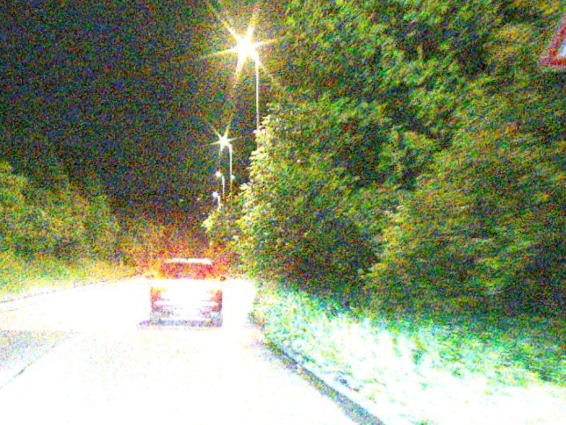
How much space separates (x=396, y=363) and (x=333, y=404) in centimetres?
185

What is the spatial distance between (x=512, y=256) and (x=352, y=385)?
4.87 meters

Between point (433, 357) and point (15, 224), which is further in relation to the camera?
point (15, 224)

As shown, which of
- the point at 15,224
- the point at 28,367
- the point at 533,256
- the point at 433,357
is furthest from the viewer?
the point at 15,224

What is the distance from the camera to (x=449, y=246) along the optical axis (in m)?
12.2

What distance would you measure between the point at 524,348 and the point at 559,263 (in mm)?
844

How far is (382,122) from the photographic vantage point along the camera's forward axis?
63.5ft

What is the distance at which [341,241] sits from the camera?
19651mm

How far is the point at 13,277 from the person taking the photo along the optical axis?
50.1 m

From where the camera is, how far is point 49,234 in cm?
6384

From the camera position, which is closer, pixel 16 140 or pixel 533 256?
pixel 533 256

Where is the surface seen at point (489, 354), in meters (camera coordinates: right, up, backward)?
(1.92, -1.27, -13.51)

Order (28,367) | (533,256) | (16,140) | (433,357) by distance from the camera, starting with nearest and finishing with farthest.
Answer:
1. (533,256)
2. (433,357)
3. (28,367)
4. (16,140)

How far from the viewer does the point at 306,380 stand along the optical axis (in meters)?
18.8

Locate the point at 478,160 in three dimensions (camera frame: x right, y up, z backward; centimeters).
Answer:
(179, 46, -1336)

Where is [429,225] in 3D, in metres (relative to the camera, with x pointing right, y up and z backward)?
(1.23, -0.11, -12.12)

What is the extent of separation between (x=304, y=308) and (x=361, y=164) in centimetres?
267

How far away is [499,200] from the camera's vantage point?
12.9m

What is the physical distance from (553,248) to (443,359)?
2224 millimetres

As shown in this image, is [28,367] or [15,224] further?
[15,224]

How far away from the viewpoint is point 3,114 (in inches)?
2869

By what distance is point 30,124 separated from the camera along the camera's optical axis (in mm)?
73969

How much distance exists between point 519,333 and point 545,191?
2.43 metres
